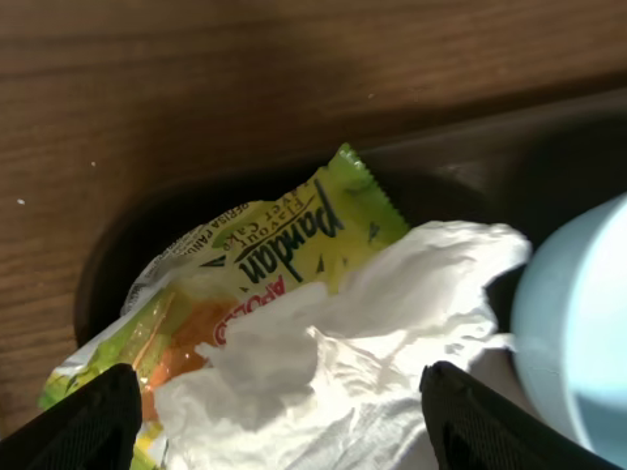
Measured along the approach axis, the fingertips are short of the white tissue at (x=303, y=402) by 2.0 cm.
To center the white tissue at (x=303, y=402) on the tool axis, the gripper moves 0.8 cm right and 2.8 cm down.
